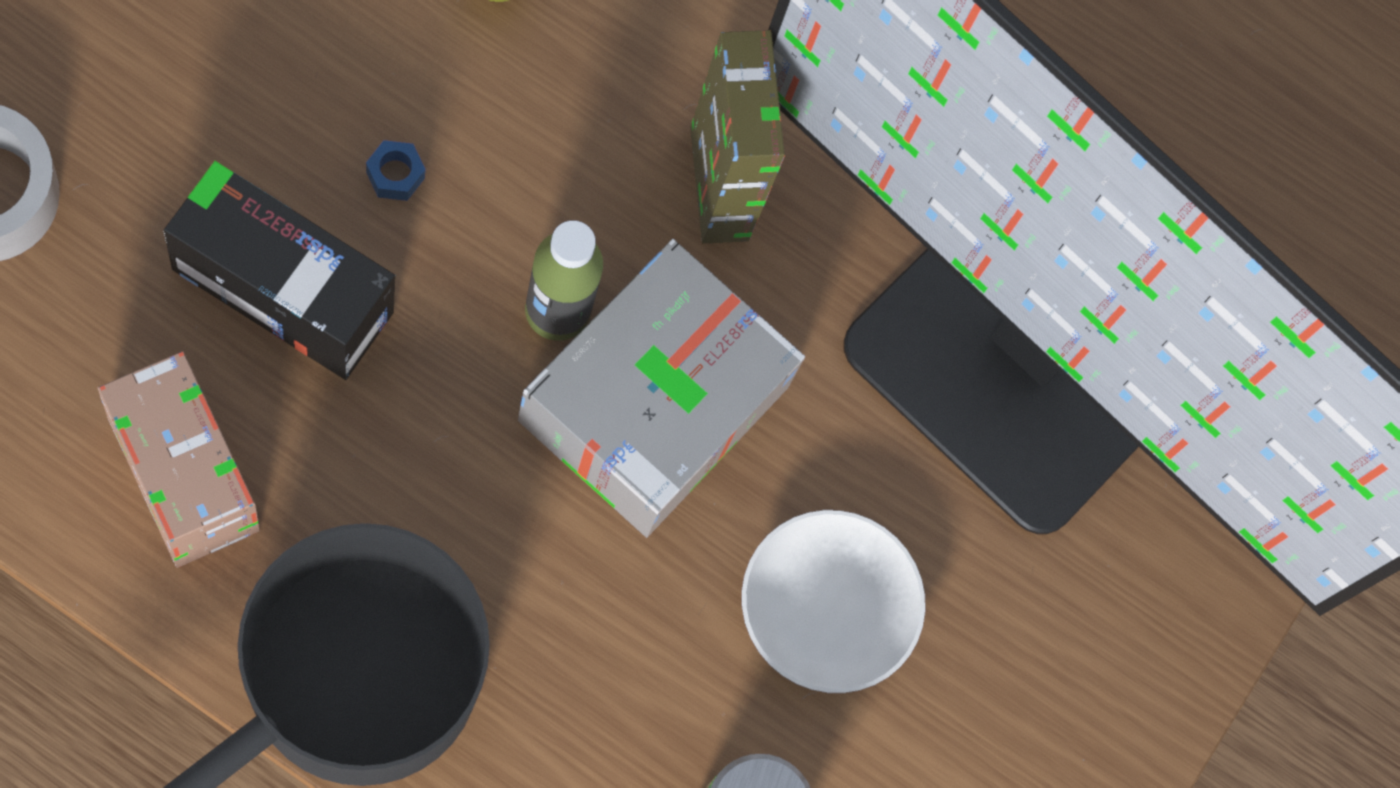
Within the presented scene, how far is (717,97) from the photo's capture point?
1.896 metres

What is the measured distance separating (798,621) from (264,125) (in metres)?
0.547

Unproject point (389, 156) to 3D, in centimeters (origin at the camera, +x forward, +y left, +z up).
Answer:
(199.1, 23.3, 17.8)

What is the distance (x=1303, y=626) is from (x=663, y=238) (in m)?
0.998

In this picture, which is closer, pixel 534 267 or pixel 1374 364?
pixel 1374 364

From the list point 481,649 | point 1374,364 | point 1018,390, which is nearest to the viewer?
point 1374,364

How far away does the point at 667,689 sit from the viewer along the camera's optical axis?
1915 mm

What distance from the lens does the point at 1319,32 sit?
212.8cm

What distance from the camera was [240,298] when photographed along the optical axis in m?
1.915

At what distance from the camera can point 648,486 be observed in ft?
6.133

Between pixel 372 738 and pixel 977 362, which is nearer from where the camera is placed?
pixel 372 738

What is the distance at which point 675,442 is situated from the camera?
1.881 meters

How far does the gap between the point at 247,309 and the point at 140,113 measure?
183 mm

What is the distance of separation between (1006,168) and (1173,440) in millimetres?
252

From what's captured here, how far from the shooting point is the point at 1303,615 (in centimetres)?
269.4

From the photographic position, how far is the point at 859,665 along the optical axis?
1.924 meters

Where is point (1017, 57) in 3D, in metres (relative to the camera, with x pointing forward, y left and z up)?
(1.639, -0.196, 0.208)
